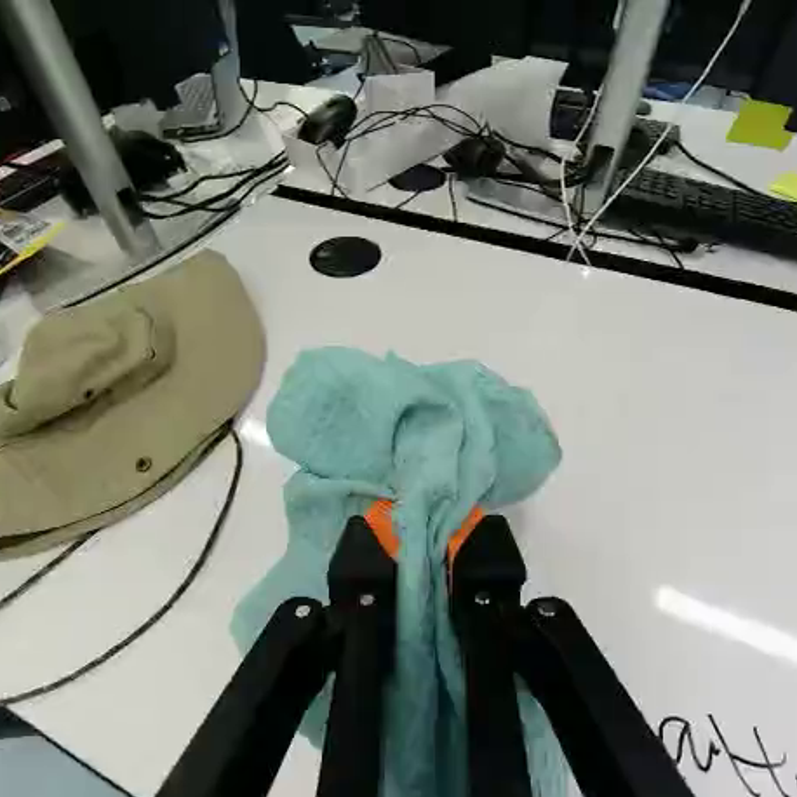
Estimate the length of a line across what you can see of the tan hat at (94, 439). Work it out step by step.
Real size ≈ 12.9 cm
Endpoints: (18, 367), (155, 497)
Size in the image = sqrt((155 - 18)^2 + (497 - 367)^2) = 189 px
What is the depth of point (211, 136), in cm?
82.1
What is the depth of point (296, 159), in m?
0.62
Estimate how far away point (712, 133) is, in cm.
73.7
